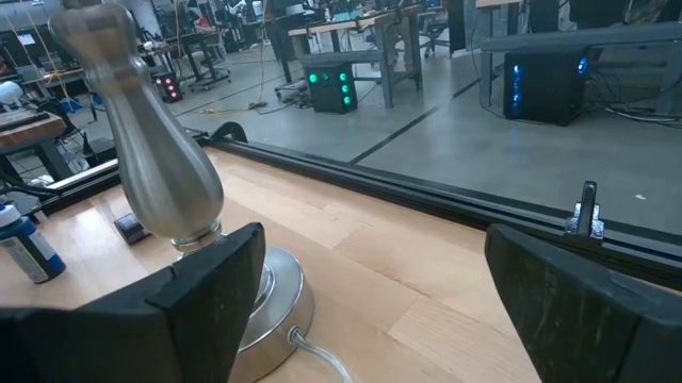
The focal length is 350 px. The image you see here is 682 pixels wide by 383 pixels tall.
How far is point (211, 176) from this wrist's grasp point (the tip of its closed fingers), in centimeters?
16.1

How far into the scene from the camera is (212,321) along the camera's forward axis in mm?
74

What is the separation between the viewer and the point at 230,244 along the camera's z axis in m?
0.087

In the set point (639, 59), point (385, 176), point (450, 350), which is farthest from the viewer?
point (639, 59)

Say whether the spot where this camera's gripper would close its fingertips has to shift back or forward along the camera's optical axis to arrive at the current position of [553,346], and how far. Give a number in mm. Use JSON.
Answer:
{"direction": "back", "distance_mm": 33}

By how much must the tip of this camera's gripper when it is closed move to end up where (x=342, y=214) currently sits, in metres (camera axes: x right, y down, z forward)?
(-0.010, 0.008, 0.298)

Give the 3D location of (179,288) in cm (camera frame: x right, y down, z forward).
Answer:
(-3.1, 1.8, 6.5)

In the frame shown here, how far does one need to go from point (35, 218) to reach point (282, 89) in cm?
310.1

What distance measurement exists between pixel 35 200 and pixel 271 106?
9.911ft

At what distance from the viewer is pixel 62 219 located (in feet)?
1.812

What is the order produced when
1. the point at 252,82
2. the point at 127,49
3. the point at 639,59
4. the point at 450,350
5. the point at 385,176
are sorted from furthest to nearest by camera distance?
the point at 252,82 → the point at 639,59 → the point at 385,176 → the point at 450,350 → the point at 127,49

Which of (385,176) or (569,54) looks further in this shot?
(569,54)

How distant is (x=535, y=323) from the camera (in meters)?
0.082

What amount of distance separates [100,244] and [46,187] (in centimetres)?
27.0

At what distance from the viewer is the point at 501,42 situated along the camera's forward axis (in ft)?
7.193

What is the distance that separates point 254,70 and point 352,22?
1746 millimetres

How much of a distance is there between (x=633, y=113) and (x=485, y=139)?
0.877m

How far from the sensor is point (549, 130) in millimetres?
2052

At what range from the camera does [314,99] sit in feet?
10.395

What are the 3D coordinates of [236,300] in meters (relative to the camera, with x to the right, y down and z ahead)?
(-0.026, 0.027, 0.085)

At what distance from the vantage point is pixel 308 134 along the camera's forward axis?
8.744 ft

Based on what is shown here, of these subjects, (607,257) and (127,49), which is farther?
(607,257)

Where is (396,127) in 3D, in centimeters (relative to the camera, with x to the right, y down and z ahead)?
(39.6, -46.9, 247.1)

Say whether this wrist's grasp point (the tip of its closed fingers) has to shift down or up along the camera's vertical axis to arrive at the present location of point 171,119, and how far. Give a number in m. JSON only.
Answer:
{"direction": "up", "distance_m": 0.064}

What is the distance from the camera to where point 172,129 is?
0.214 m

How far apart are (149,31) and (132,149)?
13.160ft

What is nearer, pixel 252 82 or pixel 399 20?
pixel 399 20
